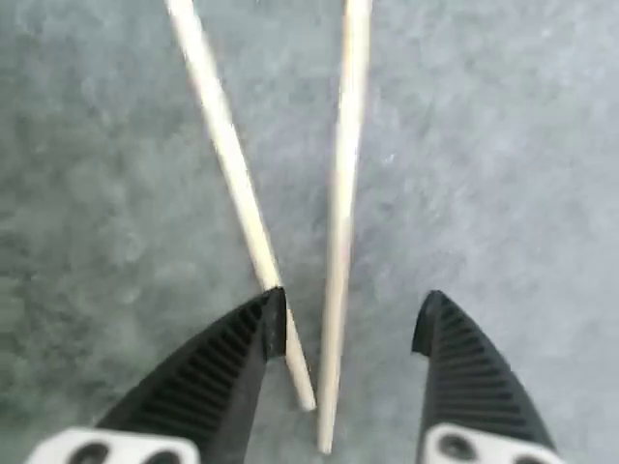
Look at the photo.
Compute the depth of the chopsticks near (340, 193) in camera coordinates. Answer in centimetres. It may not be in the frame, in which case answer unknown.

17.0 cm

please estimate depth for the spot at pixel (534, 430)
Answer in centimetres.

8.1 cm

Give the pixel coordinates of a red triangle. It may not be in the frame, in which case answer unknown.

unknown

